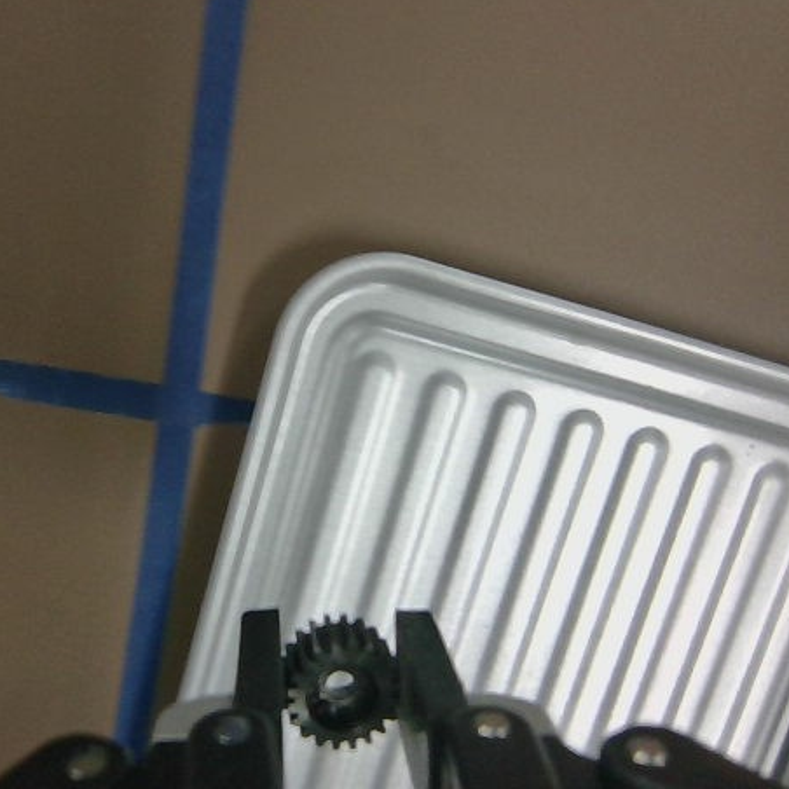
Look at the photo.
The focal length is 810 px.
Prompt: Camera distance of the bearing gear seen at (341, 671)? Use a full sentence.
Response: Looking through the camera, the bearing gear seen at (341, 671) is about 13.7 centimetres away.

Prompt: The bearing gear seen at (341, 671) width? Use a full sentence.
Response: A gripper closing on the bearing gear seen at (341, 671) needs an opening of about 1.7 centimetres.

